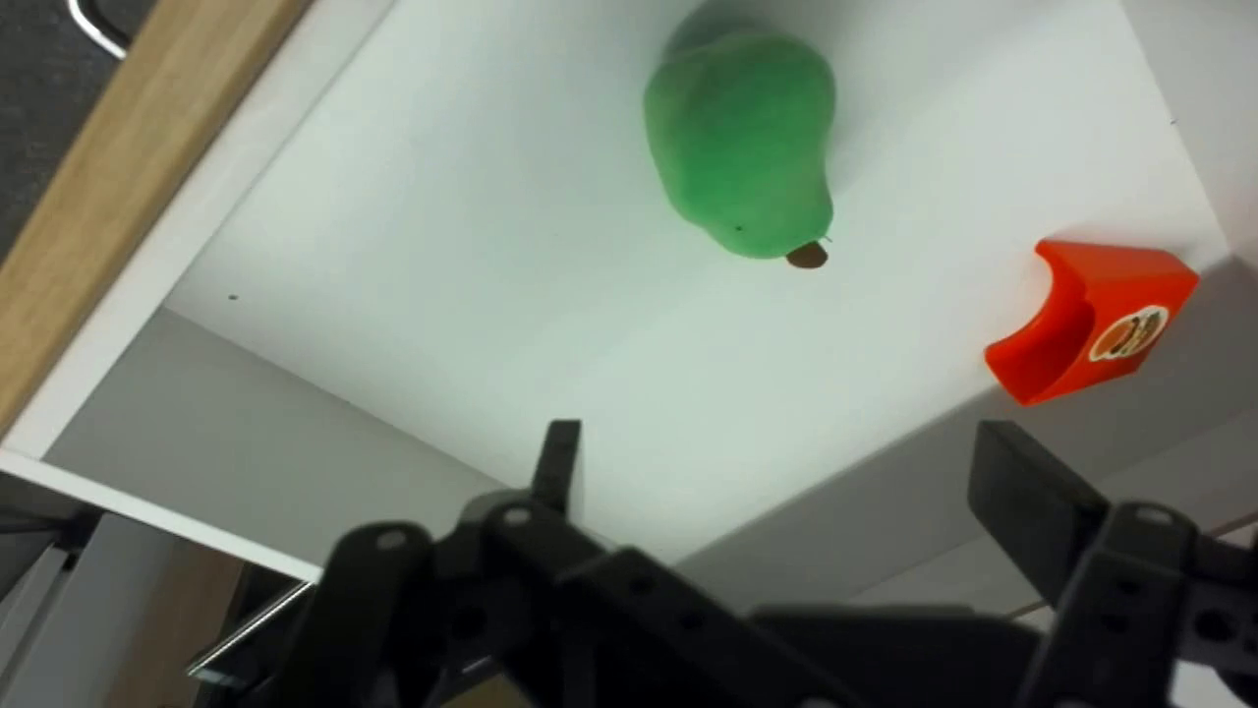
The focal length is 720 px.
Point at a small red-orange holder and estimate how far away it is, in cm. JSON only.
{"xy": [1112, 316], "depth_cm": 31.5}
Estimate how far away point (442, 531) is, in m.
0.384
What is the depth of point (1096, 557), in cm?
9.8
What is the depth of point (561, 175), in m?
0.288
